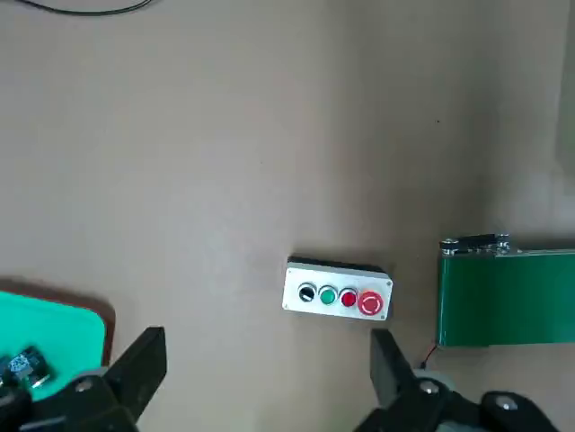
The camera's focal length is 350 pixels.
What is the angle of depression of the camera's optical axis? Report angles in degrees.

Around 81°.

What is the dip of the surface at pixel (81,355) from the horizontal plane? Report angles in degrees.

Around 2°.

